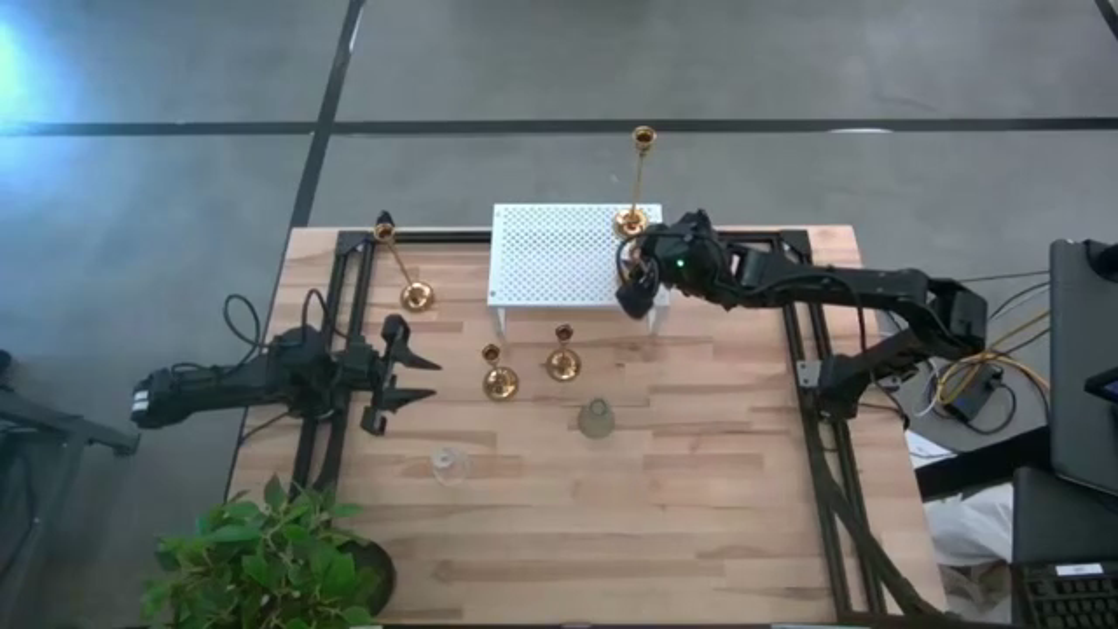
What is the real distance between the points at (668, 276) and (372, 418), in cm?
49.1
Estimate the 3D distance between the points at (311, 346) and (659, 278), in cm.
52.8
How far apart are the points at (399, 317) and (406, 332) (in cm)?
5.6
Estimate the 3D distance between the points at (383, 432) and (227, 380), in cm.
25.3
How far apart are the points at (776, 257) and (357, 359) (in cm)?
60.4
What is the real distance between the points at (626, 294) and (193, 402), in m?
0.723
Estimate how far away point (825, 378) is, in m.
0.917
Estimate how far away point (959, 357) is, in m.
0.687
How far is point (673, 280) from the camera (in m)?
0.851
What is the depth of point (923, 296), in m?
0.663
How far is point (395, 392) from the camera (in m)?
0.845
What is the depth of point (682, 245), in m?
0.751
